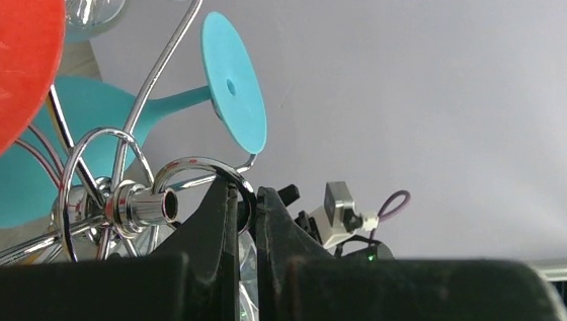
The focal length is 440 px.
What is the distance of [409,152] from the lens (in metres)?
0.852

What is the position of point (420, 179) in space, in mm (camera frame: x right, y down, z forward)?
(269, 36, 876)

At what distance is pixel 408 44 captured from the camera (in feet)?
2.493

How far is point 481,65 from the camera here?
30.21 inches

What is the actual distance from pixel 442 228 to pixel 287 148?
36.2cm

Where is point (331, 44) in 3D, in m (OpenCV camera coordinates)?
(0.085, -0.207, 0.770)

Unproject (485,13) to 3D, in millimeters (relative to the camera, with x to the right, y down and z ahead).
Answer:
(337, -246, 728)

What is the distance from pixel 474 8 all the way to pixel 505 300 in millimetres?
800

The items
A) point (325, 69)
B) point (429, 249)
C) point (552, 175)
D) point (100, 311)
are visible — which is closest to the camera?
point (100, 311)

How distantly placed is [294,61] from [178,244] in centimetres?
73.0

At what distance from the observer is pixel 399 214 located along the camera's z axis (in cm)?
91.4

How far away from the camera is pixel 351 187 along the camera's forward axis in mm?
894

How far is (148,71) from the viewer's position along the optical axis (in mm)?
819

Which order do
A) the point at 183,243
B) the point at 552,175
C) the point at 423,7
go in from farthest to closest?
the point at 552,175 > the point at 423,7 > the point at 183,243

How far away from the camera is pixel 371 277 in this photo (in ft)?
0.114

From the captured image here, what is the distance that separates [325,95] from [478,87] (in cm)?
27.0

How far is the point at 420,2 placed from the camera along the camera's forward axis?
0.727 meters

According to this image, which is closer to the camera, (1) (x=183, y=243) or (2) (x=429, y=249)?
(1) (x=183, y=243)

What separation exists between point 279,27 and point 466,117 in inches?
14.89

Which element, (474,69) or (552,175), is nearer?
(474,69)

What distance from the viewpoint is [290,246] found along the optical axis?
8.8cm

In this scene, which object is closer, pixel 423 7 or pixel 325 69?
pixel 423 7

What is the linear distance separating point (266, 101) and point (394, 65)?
0.790 feet
